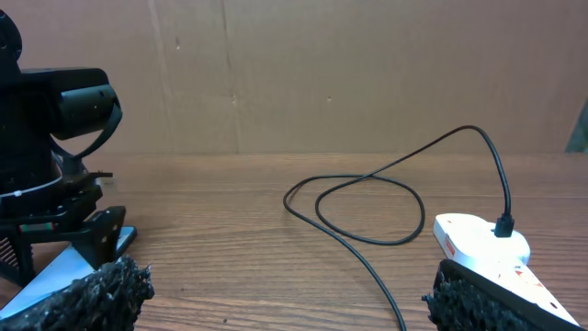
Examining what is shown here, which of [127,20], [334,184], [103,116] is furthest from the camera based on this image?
[127,20]

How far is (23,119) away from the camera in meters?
0.26

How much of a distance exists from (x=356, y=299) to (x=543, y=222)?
0.955 ft

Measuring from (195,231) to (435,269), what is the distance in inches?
11.97

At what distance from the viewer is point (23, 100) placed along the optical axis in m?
0.26

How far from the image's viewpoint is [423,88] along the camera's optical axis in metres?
0.56

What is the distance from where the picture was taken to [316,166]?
22.50 inches

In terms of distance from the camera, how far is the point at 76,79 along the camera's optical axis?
0.29 metres

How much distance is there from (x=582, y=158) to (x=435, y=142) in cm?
26.2

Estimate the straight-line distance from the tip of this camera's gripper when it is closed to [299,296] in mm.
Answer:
234

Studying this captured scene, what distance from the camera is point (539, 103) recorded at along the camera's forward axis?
554 mm

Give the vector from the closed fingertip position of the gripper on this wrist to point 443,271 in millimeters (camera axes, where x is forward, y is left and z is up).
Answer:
(-4, -47, 2)

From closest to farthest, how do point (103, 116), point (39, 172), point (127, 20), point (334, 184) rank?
point (39, 172)
point (103, 116)
point (334, 184)
point (127, 20)

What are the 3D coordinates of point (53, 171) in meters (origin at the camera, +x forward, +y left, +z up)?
(0.288, 0.232, -0.007)

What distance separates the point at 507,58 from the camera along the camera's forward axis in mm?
527

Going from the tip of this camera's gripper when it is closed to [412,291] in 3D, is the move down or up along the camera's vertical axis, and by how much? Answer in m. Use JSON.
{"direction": "down", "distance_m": 0.095}

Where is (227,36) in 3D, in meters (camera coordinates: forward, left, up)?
(0.554, 0.119, 0.239)

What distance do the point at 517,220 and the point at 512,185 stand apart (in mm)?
106

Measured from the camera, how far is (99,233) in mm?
290

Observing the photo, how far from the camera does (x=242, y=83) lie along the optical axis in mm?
588

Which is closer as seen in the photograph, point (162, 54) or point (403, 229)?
point (403, 229)

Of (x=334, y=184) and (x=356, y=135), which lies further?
(x=356, y=135)

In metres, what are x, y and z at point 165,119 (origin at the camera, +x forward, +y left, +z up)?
(0.634, 0.267, 0.097)

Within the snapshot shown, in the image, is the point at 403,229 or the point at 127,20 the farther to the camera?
the point at 127,20

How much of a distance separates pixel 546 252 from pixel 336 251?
24.3cm

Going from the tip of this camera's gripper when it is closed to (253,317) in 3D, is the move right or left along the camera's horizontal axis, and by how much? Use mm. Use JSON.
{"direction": "left", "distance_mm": 36}

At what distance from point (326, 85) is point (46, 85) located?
43.2cm
